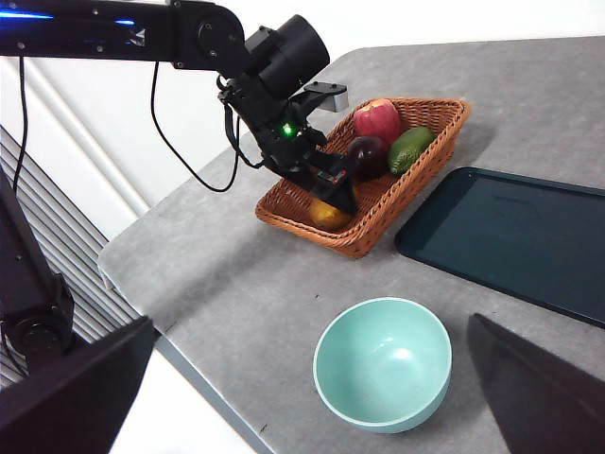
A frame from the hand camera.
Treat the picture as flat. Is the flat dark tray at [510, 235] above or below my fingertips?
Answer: above
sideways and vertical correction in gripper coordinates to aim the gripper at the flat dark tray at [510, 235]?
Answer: right: 8.6 in and down: 4.2 in
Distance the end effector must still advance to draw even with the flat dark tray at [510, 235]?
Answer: 12.9 in
